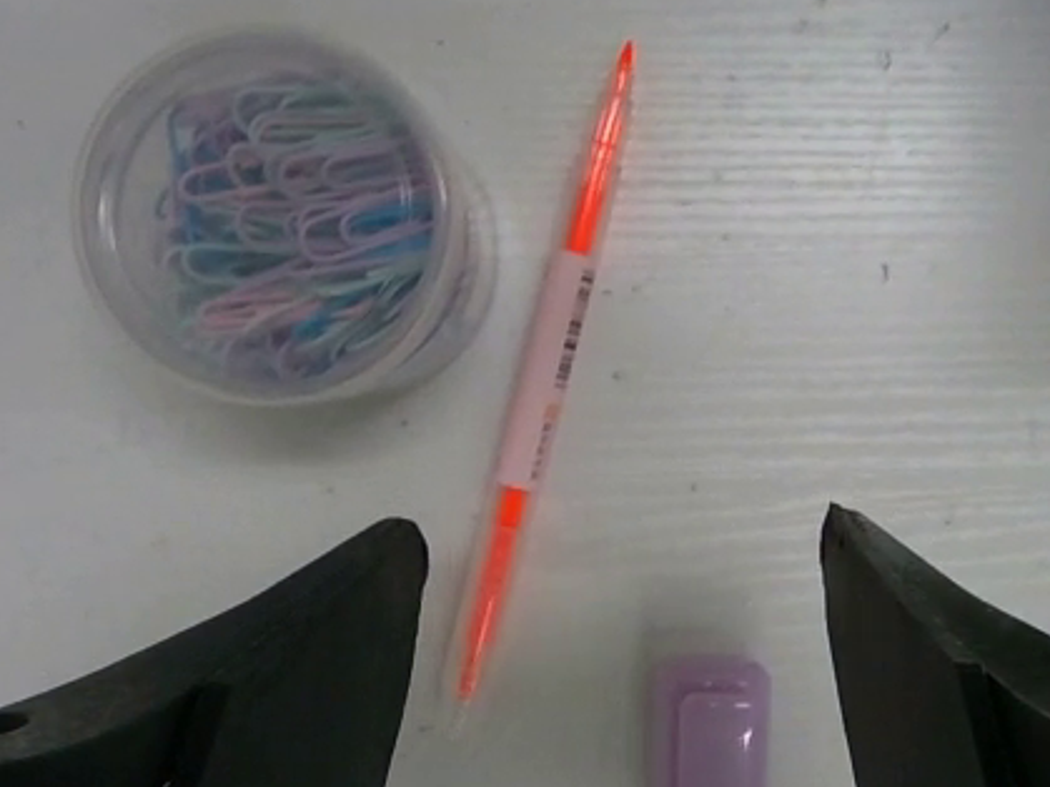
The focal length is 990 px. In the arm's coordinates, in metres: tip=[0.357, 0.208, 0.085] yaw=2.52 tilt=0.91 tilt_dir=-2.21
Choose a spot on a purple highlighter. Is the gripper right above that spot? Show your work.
Purple highlighter: pixel (710, 700)
Going straight down, the gripper lands at: (626, 510)
Gap right in the picture ≈ 0.017 m
Gap up in the picture ≈ -0.039 m
Picture right, in the arm's axes = (cos(yaw), sin(yaw)) = (cos(2.52), sin(2.52)) = (-0.813, 0.582)
Picture up, in the arm's axes = (-sin(yaw), cos(yaw)) = (-0.582, -0.813)
Move = gap right × picture right + gap up × picture up = 0.017 × (-0.813, 0.582) + (-0.039) × (-0.582, -0.813) = (0.009, 0.042) m
New position = tip + move = (0.357, 0.208) + (0.009, 0.042) = (0.366, 0.250) m
Length of the move = √(0.009² + 0.042²) = 0.043 m
Lined up (within 0.02 m)? 0.043 ≥ 0.02, so no
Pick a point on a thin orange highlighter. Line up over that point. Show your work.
Thin orange highlighter: pixel (570, 276)
Going straight down, the gripper lands at: (626, 510)
Gap right in the picture ≈ -0.011 m
Gap up in the picture ≈ 0.048 m
Picture right, in the arm's axes = (cos(yaw), sin(yaw)) = (cos(2.52), sin(2.52)) = (-0.813, 0.582)
Picture up, in the arm's axes = (-sin(yaw), cos(yaw)) = (-0.582, -0.813)
Move = gap right × picture right + gap up × picture up = -0.011 × (-0.813, 0.582) + 0.048 × (-0.582, -0.813) = (-0.019, -0.045) m
New position = tip + move = (0.357, 0.208) + (-0.019, -0.045) = (0.338, 0.163) m
Length of the move = √((-0.019)² + (-0.045)²) = 0.049 m
Lined up before the move (within 0.02 m)? 0.049 ≥ 0.02, so no
